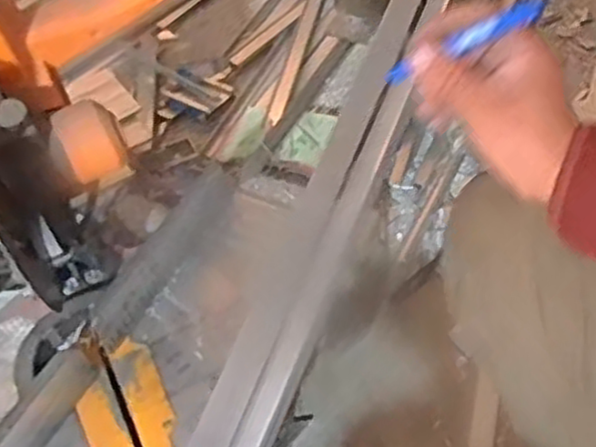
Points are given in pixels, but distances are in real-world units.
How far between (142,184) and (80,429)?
36.5cm

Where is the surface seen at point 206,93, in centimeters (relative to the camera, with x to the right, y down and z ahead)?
(-13.7, -21.2, 119.5)

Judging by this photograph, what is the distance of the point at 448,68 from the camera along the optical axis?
390mm

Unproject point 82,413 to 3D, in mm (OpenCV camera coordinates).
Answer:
(-203, 187, 783)

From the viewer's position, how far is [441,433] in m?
0.85

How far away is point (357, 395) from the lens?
0.91 meters

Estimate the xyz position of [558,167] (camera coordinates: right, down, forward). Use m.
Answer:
(0.147, -0.031, 0.379)

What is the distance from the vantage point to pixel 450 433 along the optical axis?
0.85 meters

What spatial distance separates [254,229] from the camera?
34.88 inches

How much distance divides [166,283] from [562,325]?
512 millimetres

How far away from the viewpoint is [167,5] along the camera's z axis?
4.520 ft

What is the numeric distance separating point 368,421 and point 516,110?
1.943 feet

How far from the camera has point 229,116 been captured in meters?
1.19

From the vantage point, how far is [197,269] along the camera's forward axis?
33.91 inches

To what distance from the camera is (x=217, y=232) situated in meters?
0.88

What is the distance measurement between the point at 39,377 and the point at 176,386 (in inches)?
4.98
